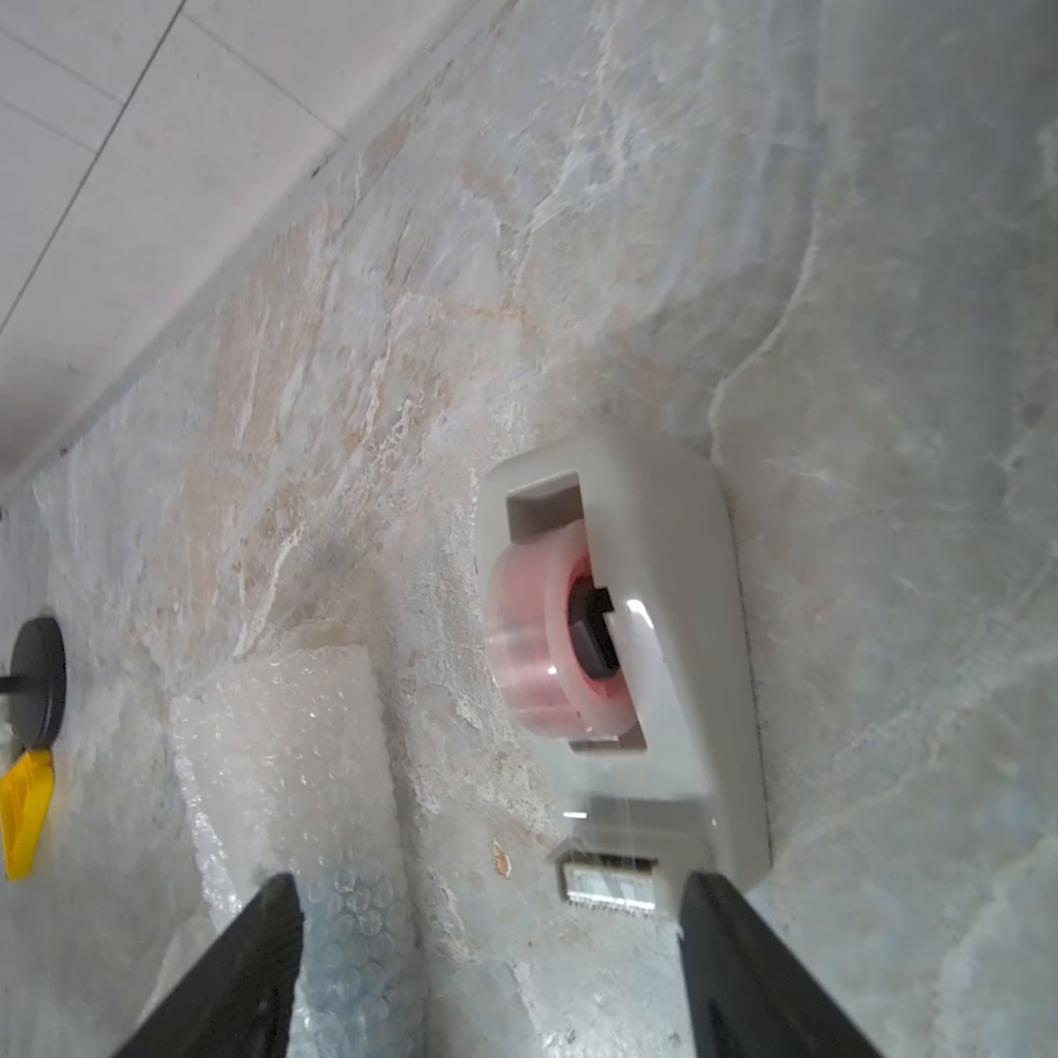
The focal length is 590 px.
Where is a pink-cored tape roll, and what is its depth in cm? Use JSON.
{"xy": [561, 703], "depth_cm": 14.1}
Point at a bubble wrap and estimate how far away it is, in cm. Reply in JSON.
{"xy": [279, 747], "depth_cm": 22.6}
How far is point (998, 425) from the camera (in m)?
0.135
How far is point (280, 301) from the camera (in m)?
0.333
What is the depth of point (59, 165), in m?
0.328
